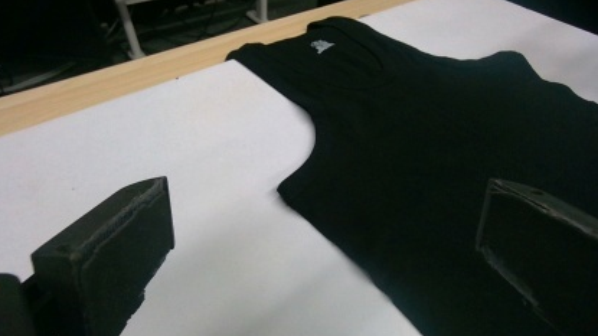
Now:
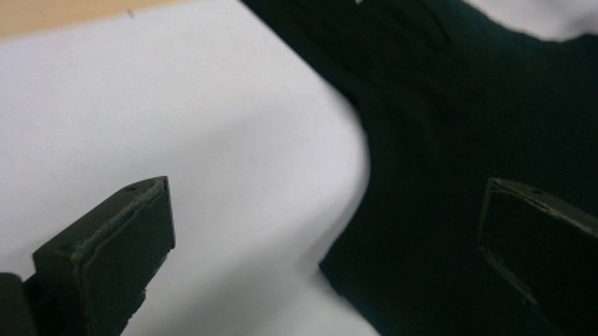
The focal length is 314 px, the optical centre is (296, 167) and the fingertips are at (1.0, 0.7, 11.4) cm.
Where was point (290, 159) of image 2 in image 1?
[266, 144]
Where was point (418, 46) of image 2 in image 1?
[359, 75]
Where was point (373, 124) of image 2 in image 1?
[319, 121]
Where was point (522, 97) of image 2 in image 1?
[436, 98]
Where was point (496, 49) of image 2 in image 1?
[420, 70]
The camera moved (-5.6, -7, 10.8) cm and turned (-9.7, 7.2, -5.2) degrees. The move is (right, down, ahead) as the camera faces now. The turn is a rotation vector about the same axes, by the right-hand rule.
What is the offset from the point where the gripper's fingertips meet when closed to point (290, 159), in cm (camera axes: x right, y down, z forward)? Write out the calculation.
Same point in image 1: (266, 144)
Lens distortion: small
Without the rotation = (266, 144) rotated by (9.7, -7.2, 5.2) degrees = (229, 84)
Disparity in y = 84 - 159 = -75 px
Pixels from centre = 84 - 167 = -83 px
Depth = (focal length * move down - pixels from centre * move ahead) / disparity = (314 * (-7) - (-83) * 10.8) / (-75) = (-2198 - (-896.4)) / (-75) = -1301.6 / (-75) = 17.4 cm
Right of the camera = (x - centre x) * depth / focal length = (290 - 296) * 17.4 / 314 = -0.3 cm
Down from the camera = (y - centre y) * depth / focal length = (159 - 167) * 17.4 / 314 = -0.4 cm
Offset = (right, down, depth) - fingertips = (-0.3, -0.4, 17.4) - (1.0, 0.7, 11.4) = (-1.3, -1.1, 6.0) cm
Would closing now pinch that exact spot? no
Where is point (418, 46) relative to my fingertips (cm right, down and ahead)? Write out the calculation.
Same point in image 1: (359, 75)
Lens distortion: small
Without the rotation = (359, 75) rotated by (9.7, -7.2, 5.2) degrees = (332, 21)
Disparity in x = 332 - 418 = -86 px
Pixels from centre = 332 - 296 = 36 px
Depth = (focal length * move right - pixels from centre * move ahead) / disparity = (314 * (-5.6) - 36 * 10.8) / (-86) = (-1758.4 - 388.8) / (-86) = -2147.2 / (-86) = 25.0 cm
Right of the camera = (x - centre x) * depth / focal length = (418 - 296) * 25.0 / 314 = 9.7 cm
Down from the camera = (y - centre y) * depth / focal length = (46 - 167) * 25.0 / 314 = -9.6 cm
Offset = (right, down, depth) - fingertips = (9.7, -9.6, 25.0) - (1.0, 0.7, 11.4) = (8.7, -10.3, 13.6) cm
Would closing now pinch that exact spot? no
